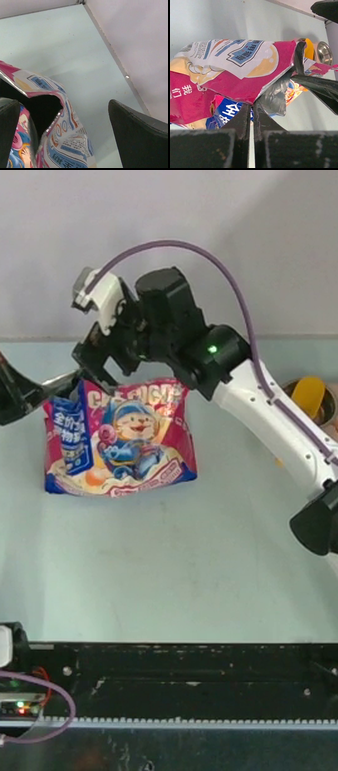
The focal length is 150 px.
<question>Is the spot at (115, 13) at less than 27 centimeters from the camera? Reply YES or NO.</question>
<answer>NO</answer>
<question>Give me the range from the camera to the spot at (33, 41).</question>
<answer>50.3 centimeters</answer>
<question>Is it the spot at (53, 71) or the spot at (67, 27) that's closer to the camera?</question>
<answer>The spot at (53, 71)</answer>
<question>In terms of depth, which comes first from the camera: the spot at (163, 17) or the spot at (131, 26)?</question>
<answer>The spot at (163, 17)</answer>
